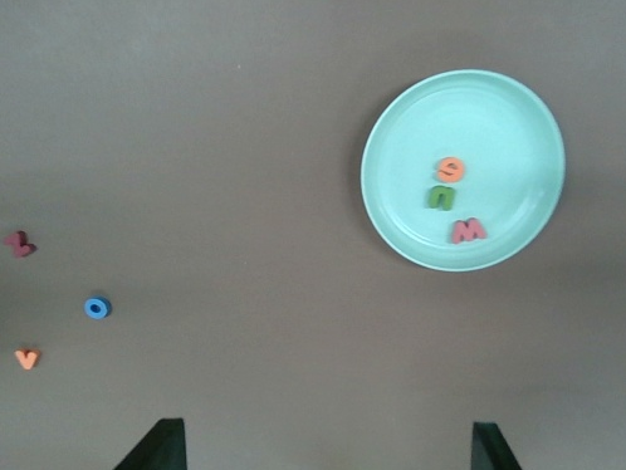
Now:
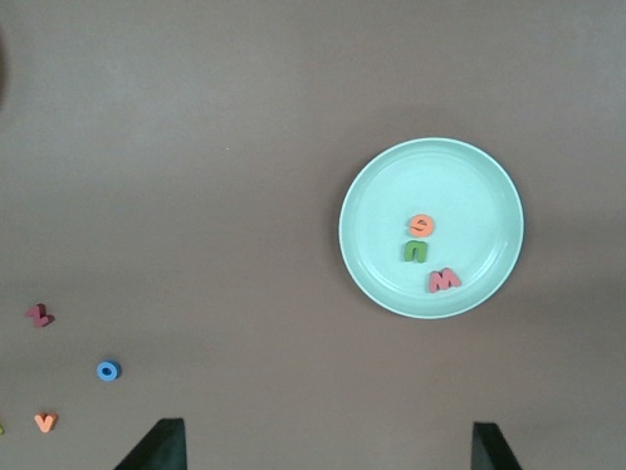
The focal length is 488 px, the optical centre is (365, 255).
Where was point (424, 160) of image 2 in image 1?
[461, 95]
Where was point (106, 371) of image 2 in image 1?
[94, 308]
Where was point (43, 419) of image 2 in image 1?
[25, 355]
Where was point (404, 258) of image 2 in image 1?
[428, 204]
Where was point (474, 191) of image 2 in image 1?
[512, 135]
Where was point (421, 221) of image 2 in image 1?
[451, 165]
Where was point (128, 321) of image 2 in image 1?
[120, 255]
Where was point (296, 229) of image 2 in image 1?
[311, 164]
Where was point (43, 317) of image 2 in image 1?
[24, 246]
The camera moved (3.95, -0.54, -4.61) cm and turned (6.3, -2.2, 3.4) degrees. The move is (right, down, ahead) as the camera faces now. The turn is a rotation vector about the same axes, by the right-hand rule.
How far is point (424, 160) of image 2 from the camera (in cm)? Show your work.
In image 1: (461, 95)
Lens distortion: small
With the camera's turn undone = (461, 95) rotated by (-6.3, 2.2, -3.4) degrees = (470, 146)
Disparity in x = 470 - 424 = 46 px
Pixels from centre = 470 - 365 = 105 px
Depth = (focal length * move right - pixels from centre * move ahead) / disparity = (488 * 3.95 - 105 * (-4.61)) / 46 = (1927.6 - (-484.05)) / 46 = 2411.65 / 46 = 52.4 cm
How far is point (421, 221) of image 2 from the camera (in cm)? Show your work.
In image 1: (451, 165)
Lens distortion: small
With the camera's turn undone = (451, 165) rotated by (-6.3, 2.2, -3.4) degrees = (465, 214)
Disparity in x = 465 - 421 = 44 px
Pixels from centre = 465 - 365 = 100 px
Depth = (focal length * move right - pixels from centre * move ahead) / disparity = (488 * 3.95 - 100 * (-4.61)) / 44 = (1927.6 - (-461)) / 44 = 2388.6 / 44 = 54.3 cm
